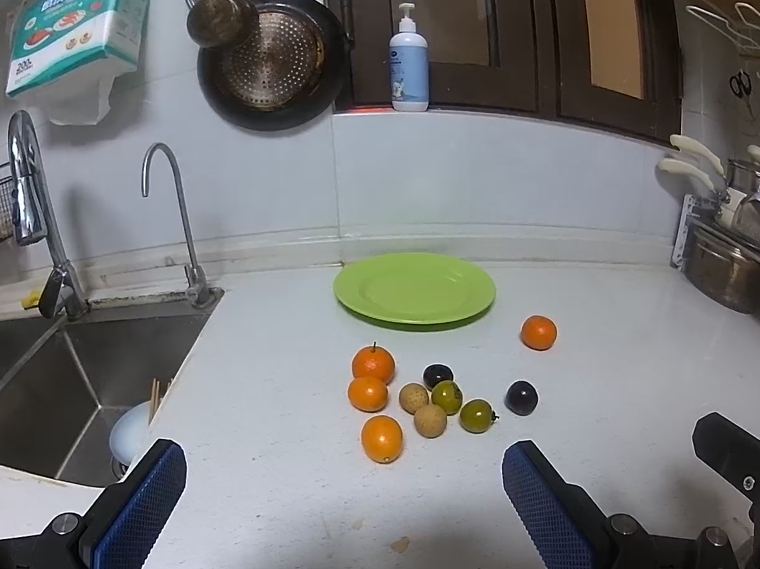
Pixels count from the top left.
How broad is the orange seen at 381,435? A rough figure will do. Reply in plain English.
In reality, the orange seen at 381,435 is 3 centimeters wide.
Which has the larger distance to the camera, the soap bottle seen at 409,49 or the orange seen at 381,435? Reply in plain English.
Of the soap bottle seen at 409,49 and the orange seen at 381,435, the more remote from the camera is the soap bottle.
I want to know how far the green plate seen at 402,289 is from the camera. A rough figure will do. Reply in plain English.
In camera coordinates, the green plate seen at 402,289 has a depth of 52 centimeters.
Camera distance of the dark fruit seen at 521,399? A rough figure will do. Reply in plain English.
In camera coordinates, the dark fruit seen at 521,399 has a depth of 31 centimeters.
